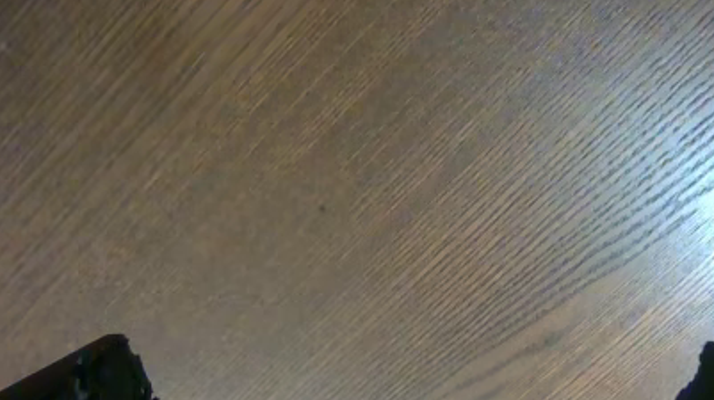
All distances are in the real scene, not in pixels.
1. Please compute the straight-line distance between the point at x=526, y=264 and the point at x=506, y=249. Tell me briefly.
Roughly 0.011 meters in a straight line.
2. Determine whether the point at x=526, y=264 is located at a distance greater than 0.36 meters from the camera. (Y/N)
N
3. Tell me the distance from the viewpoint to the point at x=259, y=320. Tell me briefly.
Depth: 0.245 meters.
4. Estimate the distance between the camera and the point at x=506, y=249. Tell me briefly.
0.232 meters or so.
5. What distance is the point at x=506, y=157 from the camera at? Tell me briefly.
The camera is 0.220 meters from the point at x=506, y=157.
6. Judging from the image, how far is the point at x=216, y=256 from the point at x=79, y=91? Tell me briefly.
approx 0.079 meters
